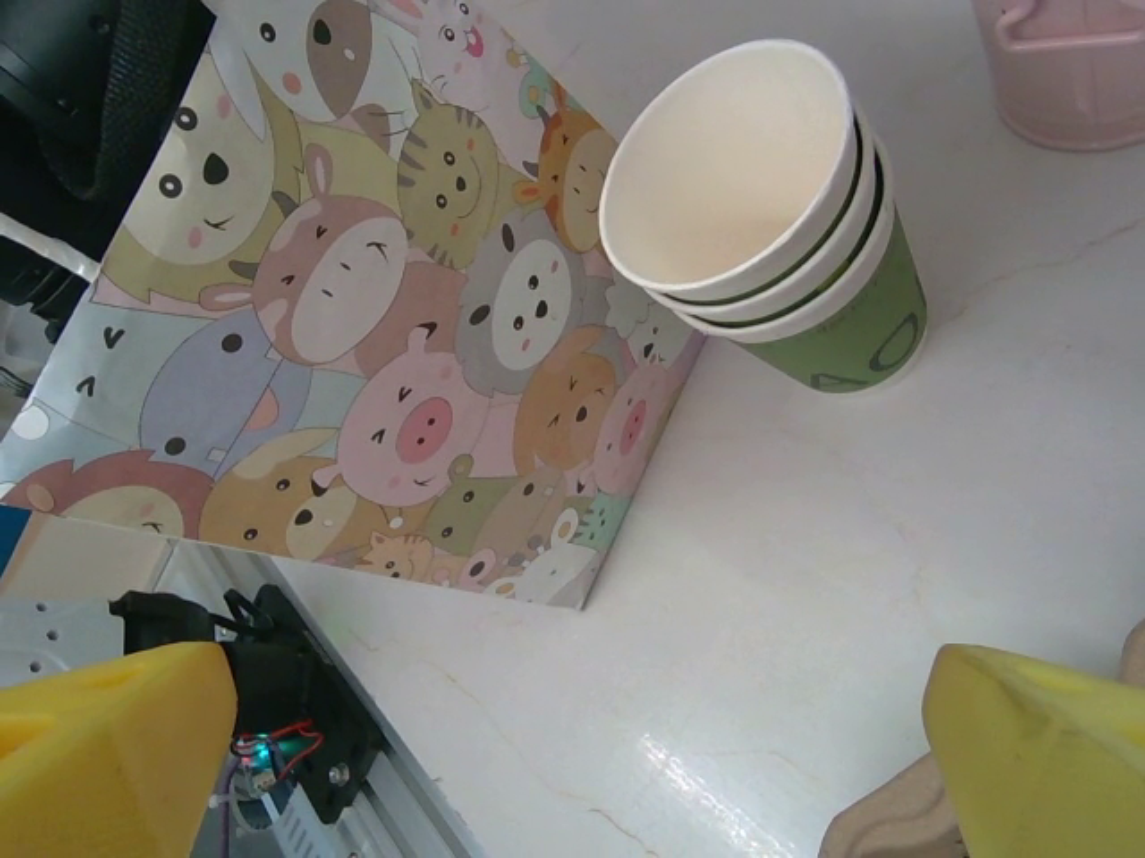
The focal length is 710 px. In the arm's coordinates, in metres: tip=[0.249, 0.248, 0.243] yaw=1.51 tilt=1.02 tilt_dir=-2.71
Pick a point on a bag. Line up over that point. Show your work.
Bag: pixel (394, 358)
Where the gripper would land: (948, 702)
Gap right in the picture ≈ -0.119 m
Gap up in the picture ≈ 0.107 m
Picture right, in the arm's axes = (cos(yaw), sin(yaw)) = (cos(1.51), sin(1.51)) = (0.061, 0.998)
Picture up, in the arm's axes = (-sin(yaw), cos(yaw)) = (-0.998, 0.061)
Move = gap right * picture right + gap up * picture up = -0.119 * (0.061, 0.998) + 0.107 * (-0.998, 0.061) = (-0.114, -0.112) m
Goal = tip + move = (0.249, 0.248) + (-0.114, -0.112) = (0.135, 0.136) m
Length of the move = sqrt((-0.114)^2 + (-0.112)^2) = 0.160 m
Lined up to begin with (within 0.02 m)? 0.160 >= 0.02, so no
